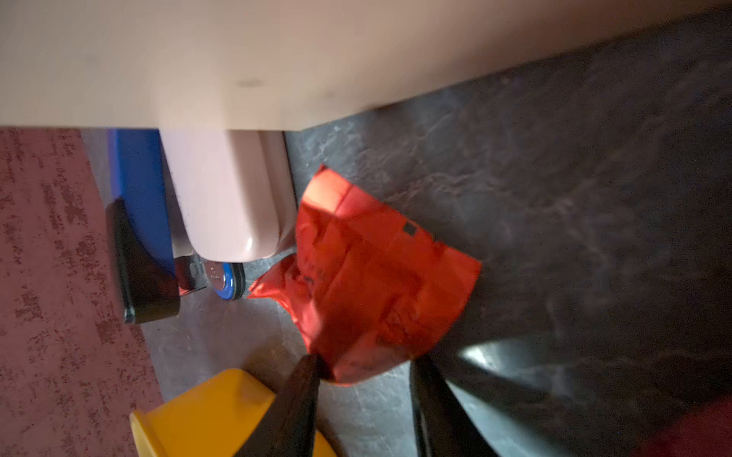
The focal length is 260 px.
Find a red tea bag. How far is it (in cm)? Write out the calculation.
Position in the image: (367, 276)
Opposite edges: (294, 253), (437, 342)
Size in pixels = sqrt((437 - 294)**2 + (342 - 253)**2) = 168 px
True size ~ 5.4 cm
Depth = focal length * true size / size in pixels = 260 * 5.4 / 168 = 8.4 cm
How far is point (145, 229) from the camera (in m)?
0.137
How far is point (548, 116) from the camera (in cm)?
6.3
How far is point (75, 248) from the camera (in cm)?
44.5
